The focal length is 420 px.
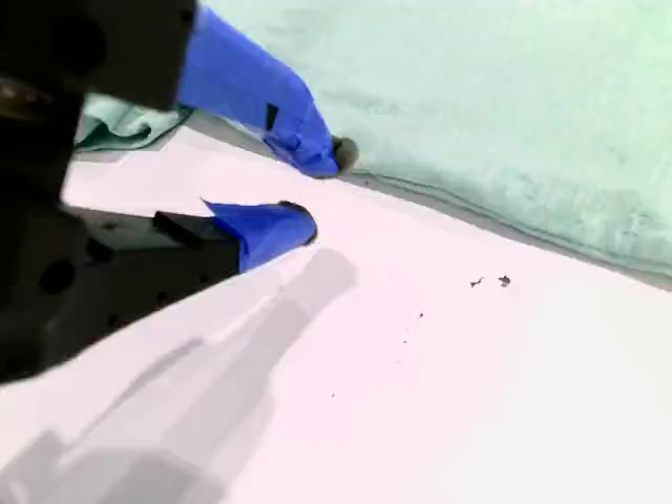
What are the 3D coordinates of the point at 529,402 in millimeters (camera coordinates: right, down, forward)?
(41, 31, 88)

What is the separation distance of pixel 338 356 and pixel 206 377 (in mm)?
40

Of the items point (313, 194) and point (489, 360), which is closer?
point (489, 360)

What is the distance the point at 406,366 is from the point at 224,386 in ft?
0.168

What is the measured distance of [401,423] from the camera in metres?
0.094

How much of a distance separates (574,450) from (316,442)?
55mm

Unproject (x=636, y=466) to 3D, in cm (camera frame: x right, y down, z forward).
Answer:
(5.5, 3.9, 7.6)

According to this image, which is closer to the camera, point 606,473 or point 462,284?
point 606,473

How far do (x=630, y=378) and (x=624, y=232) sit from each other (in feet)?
0.117

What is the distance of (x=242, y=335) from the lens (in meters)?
0.122

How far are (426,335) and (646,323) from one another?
0.047 metres

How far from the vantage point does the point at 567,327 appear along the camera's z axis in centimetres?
9.3

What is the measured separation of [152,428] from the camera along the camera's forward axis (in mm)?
115

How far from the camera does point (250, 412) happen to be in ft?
0.354

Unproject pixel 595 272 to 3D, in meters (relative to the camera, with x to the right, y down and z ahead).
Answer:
(0.061, 0.004, 0.098)

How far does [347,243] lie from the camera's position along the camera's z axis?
0.128 m

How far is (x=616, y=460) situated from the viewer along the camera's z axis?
7.7 centimetres

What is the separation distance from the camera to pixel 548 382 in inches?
3.48

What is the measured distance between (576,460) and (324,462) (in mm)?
52

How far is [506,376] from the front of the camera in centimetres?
9.2
